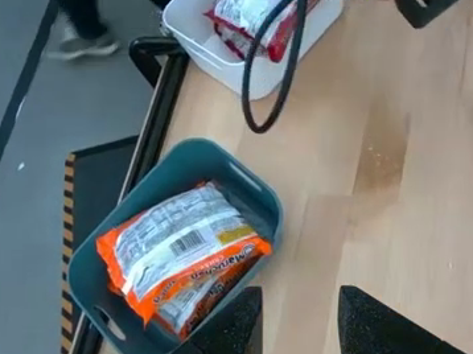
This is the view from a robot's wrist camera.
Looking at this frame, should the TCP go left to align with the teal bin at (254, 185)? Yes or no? Yes.
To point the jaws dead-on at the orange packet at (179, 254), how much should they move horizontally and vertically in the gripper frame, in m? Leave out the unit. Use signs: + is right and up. -0.082, -0.097
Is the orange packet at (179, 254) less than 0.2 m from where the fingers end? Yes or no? No.
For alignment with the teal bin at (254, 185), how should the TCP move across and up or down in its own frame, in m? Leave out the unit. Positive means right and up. -0.016, -0.049
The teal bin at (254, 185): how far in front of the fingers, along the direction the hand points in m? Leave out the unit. 0.312
